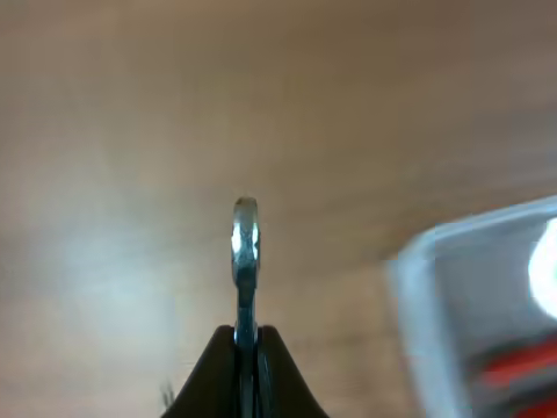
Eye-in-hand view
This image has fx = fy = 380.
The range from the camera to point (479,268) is 27.1 cm.
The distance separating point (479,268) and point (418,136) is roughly 10.3 cm.
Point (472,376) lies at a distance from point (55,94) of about 37.7 cm.
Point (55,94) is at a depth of 29.4 cm.
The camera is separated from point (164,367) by 26.5 cm.
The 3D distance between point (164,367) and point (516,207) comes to 27.5 cm.
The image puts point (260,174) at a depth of 28.3 cm.
